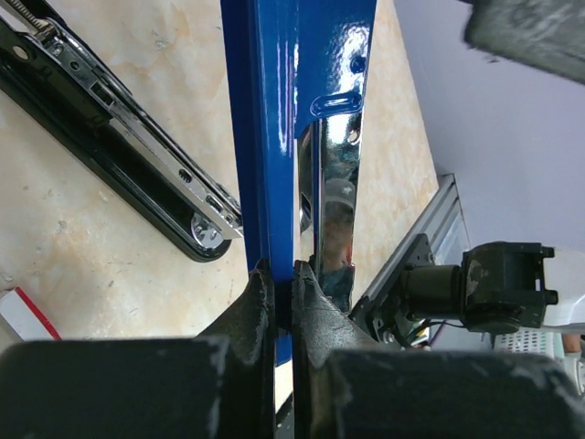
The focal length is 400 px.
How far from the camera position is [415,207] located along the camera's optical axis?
1.824 feet

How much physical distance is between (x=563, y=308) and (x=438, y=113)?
0.415 meters

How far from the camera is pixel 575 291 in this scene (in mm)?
352

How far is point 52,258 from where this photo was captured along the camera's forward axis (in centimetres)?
18.1

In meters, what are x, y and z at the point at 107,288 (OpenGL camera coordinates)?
(-0.095, -0.035, -0.200)

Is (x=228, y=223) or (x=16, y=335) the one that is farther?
(x=228, y=223)

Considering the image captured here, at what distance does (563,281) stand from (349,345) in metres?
0.371

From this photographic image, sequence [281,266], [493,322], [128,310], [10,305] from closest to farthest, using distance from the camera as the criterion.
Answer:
[281,266] → [10,305] → [128,310] → [493,322]

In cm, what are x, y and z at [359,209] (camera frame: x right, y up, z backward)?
(7.2, 1.0, -42.6)

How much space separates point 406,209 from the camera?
530 mm

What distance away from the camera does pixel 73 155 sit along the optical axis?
0.193m

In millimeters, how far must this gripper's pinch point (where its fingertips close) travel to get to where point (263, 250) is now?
34

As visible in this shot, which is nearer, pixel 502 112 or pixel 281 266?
pixel 281 266

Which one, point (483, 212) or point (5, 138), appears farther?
point (483, 212)

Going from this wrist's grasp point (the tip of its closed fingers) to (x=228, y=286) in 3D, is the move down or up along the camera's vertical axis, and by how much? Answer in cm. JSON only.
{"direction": "down", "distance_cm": 2.6}

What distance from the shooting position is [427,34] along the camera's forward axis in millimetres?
629

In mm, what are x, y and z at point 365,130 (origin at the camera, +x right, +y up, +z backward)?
(83, 103, -456)

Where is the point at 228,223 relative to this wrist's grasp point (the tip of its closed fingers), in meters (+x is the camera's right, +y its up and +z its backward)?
(-0.034, 0.017, -0.077)

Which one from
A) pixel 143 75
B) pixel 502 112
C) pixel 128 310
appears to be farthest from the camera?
pixel 502 112

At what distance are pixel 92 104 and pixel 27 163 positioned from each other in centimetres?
4.1

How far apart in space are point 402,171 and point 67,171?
0.430 m

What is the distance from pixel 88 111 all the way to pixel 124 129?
17 millimetres

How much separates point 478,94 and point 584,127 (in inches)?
6.09

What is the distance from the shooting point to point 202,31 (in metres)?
0.269

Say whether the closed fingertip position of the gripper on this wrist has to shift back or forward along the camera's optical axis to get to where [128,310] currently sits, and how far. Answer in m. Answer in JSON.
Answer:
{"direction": "forward", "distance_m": 0.059}

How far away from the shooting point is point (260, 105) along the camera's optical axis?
86mm

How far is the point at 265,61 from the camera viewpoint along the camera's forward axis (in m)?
0.081
